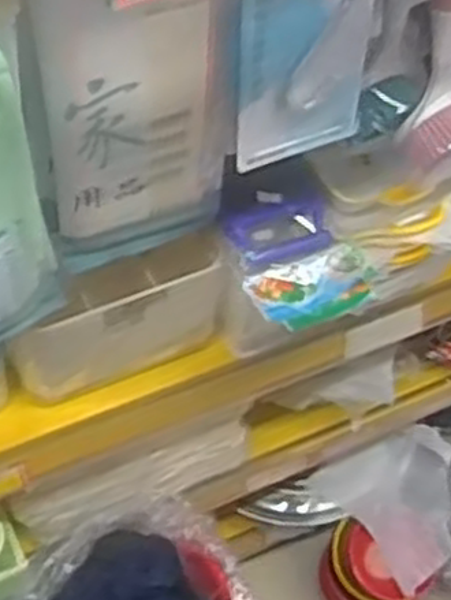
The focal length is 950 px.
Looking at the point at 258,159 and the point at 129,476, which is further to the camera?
the point at 129,476

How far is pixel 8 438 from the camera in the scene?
0.90 meters

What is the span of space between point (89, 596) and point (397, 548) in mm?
515

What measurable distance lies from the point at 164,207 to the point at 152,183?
0.127ft

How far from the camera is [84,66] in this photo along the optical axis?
0.60 m

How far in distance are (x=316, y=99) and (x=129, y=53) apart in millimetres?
144

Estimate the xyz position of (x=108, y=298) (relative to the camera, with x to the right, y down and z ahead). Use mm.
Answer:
(-102, -1, 829)

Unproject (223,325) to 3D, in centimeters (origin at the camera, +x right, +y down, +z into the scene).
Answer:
(-0.2, 2.6, 93.4)

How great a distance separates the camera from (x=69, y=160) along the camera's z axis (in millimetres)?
667

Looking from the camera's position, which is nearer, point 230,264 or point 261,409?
point 230,264

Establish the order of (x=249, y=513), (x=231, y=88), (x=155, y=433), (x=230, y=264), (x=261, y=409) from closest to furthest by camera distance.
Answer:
(x=231, y=88)
(x=230, y=264)
(x=155, y=433)
(x=261, y=409)
(x=249, y=513)

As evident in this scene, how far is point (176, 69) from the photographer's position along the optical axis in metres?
0.64

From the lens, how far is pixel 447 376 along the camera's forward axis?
1.30 m

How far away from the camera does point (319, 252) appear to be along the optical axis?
0.86 meters

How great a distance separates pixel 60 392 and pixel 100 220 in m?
0.23

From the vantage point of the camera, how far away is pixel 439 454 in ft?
4.78

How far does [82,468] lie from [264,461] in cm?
29.0

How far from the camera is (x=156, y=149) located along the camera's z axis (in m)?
0.70

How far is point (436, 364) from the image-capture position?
127.8 cm

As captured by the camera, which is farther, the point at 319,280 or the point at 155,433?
the point at 155,433

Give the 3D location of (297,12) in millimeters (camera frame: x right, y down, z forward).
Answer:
(46, -186, 620)

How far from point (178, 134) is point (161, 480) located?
1.790 ft

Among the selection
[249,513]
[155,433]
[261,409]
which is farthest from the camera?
[249,513]
